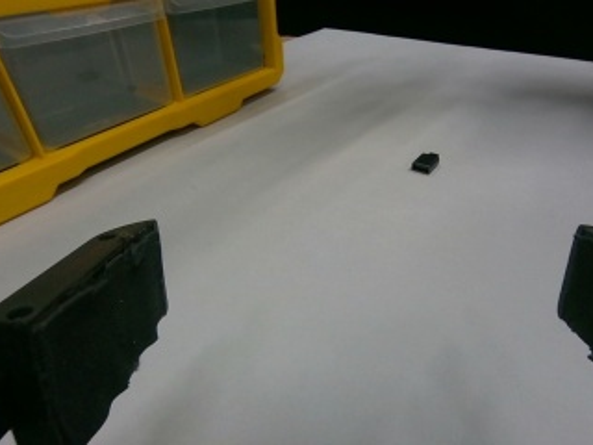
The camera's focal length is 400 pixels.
Please verify whether the lens is less than 0.15m from the point at 106,203.
No.
Please report the distance between the lens and the point at 495,58.
0.522m.
Along the viewing direction, how far away is the point at 204,334?
0.183m.
How far is the point at 145,395 located from the point at 495,58?
0.567m.
whats closer to the camera the point at 176,89 or the point at 178,273
The point at 178,273.
Checking: how far is the point at 353,260 from my camera right now?
0.218m.
Please report the distance between the lens and the point at 145,395.
0.161m.
need distance the point at 106,203 to the point at 353,260
0.170m.
